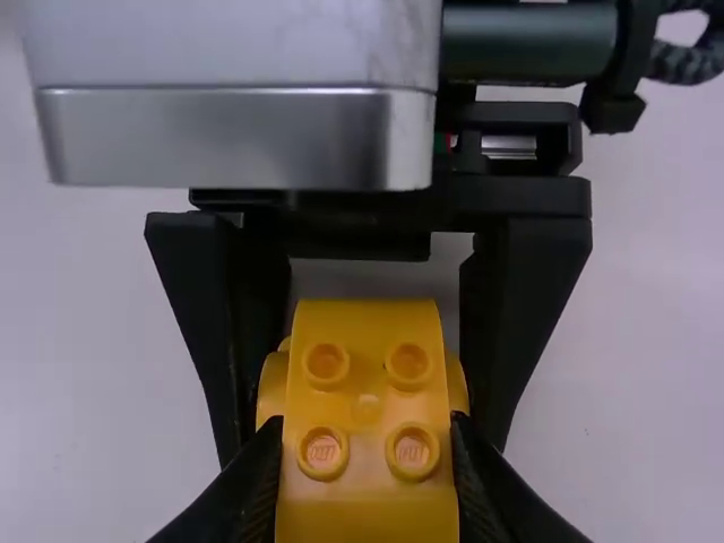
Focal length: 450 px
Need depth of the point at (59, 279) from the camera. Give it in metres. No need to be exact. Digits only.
0.17
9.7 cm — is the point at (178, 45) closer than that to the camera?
yep
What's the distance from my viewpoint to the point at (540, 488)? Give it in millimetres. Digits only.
130
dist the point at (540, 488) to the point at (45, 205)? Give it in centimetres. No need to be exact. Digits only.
22
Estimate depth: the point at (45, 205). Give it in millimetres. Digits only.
186
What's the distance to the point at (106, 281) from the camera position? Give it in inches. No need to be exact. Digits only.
7
